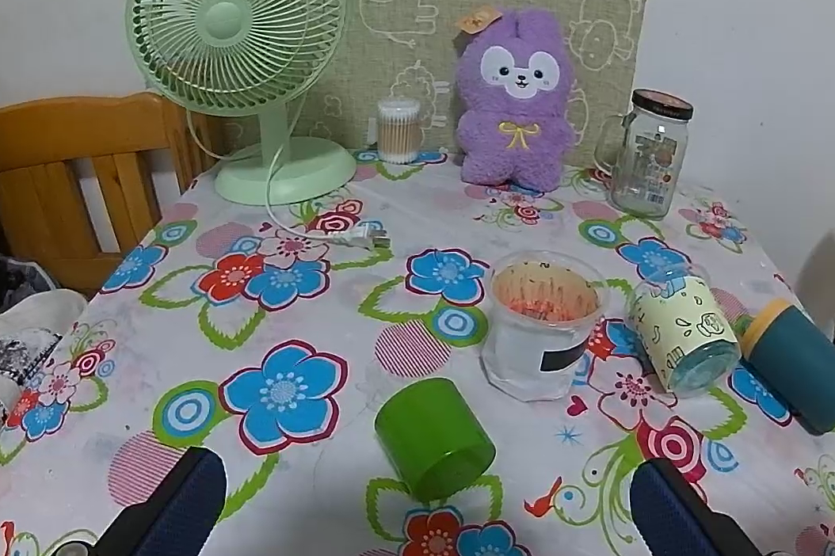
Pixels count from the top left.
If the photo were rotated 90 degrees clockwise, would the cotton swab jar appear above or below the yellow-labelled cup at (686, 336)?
above
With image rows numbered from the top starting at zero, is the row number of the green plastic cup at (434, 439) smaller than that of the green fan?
no
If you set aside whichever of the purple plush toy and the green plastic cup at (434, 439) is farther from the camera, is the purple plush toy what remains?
no
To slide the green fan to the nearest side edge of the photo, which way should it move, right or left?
left
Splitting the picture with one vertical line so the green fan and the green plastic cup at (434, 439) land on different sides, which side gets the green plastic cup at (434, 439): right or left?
right
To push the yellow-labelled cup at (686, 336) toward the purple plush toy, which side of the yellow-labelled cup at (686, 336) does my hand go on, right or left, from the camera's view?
right
